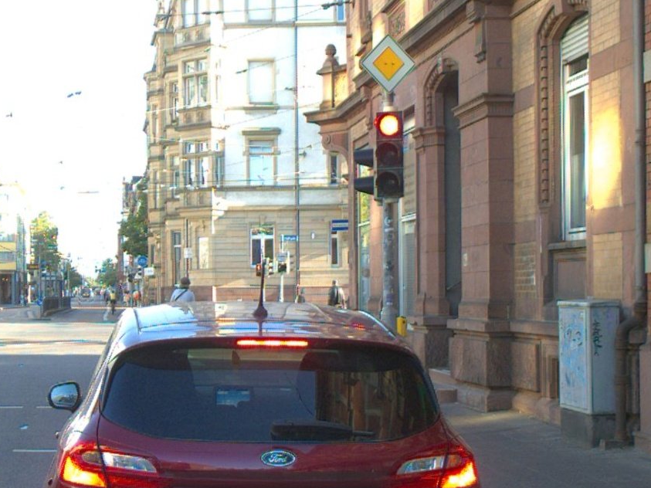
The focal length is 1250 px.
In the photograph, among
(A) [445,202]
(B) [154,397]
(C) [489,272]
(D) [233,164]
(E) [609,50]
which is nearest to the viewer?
(B) [154,397]

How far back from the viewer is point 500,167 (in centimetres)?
1491

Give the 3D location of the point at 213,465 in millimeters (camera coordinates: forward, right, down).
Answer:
(4079, -370, 699)

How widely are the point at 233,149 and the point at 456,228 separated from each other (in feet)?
151

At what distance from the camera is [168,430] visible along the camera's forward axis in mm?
4182

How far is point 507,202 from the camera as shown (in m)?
14.9

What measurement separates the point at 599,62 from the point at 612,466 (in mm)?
4109

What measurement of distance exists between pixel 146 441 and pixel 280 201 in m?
58.8

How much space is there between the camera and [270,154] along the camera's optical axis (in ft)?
207

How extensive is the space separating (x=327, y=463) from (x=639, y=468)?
649 centimetres

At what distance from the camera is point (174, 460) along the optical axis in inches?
162

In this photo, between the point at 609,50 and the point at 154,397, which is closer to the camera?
the point at 154,397

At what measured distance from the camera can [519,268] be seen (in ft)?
48.9

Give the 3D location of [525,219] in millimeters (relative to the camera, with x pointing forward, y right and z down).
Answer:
(14656, 2283, -262)

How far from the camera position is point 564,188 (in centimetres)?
1402

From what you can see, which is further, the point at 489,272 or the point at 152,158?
the point at 152,158

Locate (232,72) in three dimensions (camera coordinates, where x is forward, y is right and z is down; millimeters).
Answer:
(63029, -4725, -8214)

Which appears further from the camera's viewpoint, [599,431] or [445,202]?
[445,202]

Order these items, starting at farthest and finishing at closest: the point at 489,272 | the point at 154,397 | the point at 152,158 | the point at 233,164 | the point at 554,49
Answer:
the point at 152,158, the point at 233,164, the point at 489,272, the point at 554,49, the point at 154,397

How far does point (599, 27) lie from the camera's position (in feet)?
41.1

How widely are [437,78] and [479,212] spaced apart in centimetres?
272

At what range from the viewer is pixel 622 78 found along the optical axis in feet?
39.3

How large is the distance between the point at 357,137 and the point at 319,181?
39.1 meters
